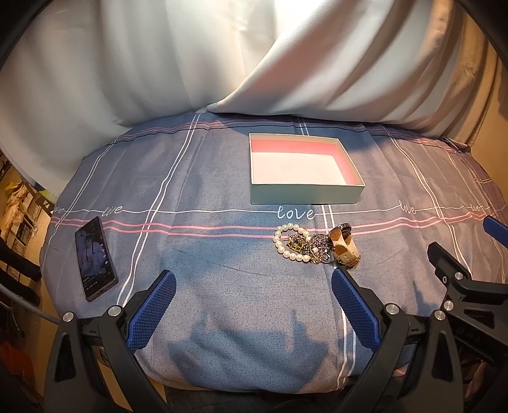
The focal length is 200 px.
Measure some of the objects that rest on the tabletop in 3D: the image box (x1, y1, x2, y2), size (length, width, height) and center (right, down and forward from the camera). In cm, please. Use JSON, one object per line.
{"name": "brown leather watch", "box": [328, 223, 360, 269], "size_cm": [5.6, 5.3, 3.5], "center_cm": [13.2, 5.3, 25.0]}

